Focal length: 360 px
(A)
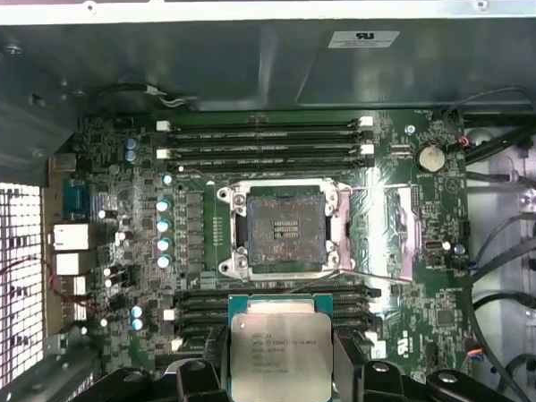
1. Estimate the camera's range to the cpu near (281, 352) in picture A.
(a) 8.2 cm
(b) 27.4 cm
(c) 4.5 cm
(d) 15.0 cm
(d) 15.0 cm
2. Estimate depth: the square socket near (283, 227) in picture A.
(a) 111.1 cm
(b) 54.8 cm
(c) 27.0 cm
(c) 27.0 cm
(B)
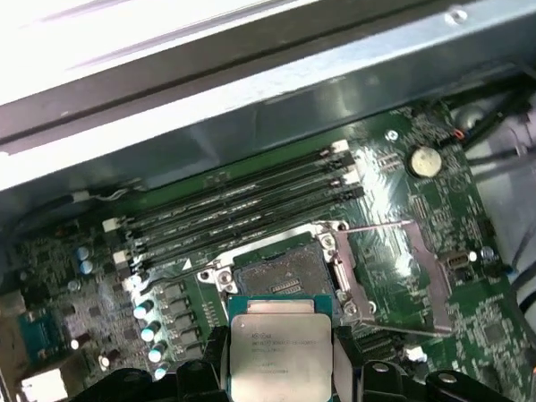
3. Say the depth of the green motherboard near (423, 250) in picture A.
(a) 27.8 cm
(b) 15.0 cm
(a) 27.8 cm
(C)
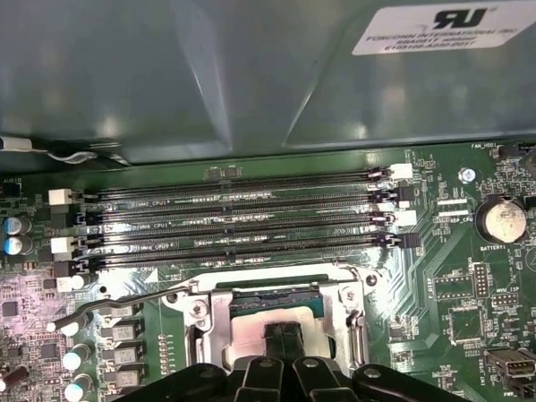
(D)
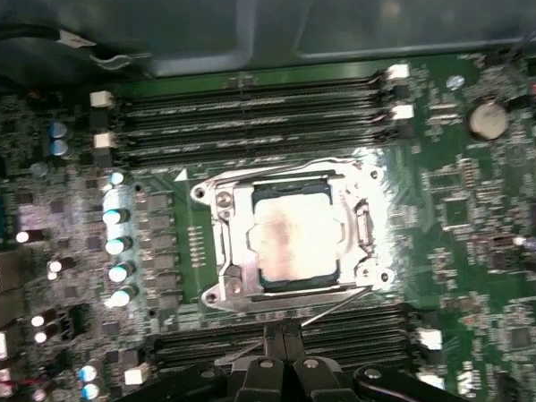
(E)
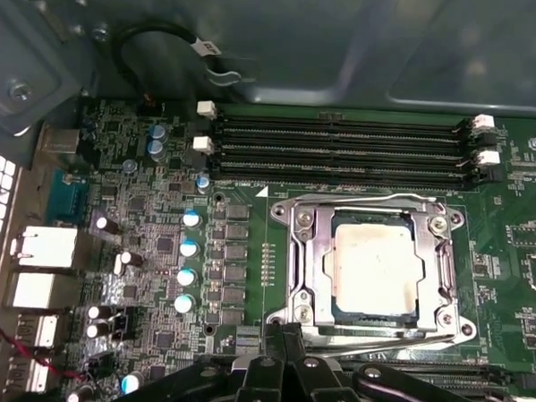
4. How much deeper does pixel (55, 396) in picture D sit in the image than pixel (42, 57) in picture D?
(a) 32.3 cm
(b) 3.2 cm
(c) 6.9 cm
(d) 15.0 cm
(b) 3.2 cm
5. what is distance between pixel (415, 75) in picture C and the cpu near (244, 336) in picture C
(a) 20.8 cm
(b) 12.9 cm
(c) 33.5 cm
(b) 12.9 cm
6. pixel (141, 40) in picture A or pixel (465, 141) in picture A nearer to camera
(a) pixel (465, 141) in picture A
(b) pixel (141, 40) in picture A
(b) pixel (141, 40) in picture A
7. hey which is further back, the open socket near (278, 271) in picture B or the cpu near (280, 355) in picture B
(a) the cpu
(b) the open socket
(b) the open socket
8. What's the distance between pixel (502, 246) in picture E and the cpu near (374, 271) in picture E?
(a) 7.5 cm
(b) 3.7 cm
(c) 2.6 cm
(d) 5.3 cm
(a) 7.5 cm
